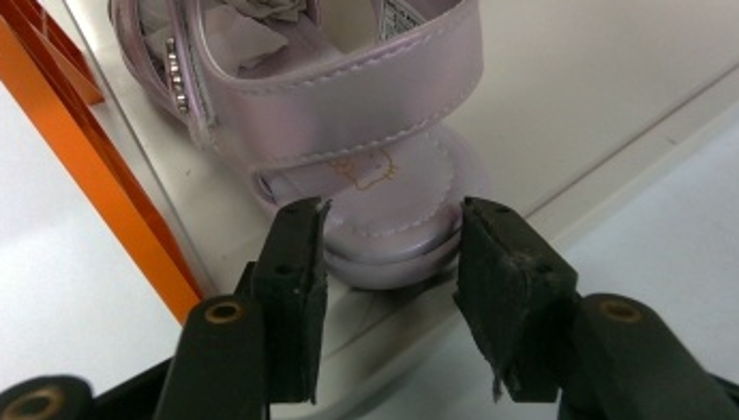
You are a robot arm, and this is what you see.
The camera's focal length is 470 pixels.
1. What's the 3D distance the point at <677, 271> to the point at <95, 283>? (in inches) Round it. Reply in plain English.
In the real scene, the point at <677, 271> and the point at <95, 283> are separated by 6 in, point to point.
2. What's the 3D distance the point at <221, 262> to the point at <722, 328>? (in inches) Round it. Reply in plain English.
In the real scene, the point at <221, 262> and the point at <722, 328> are separated by 5 in, point to point.
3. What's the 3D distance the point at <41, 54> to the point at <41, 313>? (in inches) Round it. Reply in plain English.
In the real scene, the point at <41, 54> and the point at <41, 313> are separated by 3 in, point to point.
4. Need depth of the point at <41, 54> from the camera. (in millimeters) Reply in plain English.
Along the camera's viewing axis, the point at <41, 54> is 101 mm out.
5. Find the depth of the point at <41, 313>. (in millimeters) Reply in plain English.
The point at <41, 313> lies at roughly 135 mm from the camera.
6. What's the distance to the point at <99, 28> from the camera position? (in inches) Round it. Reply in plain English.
Measured from the camera, the point at <99, 28> is 8 in away.
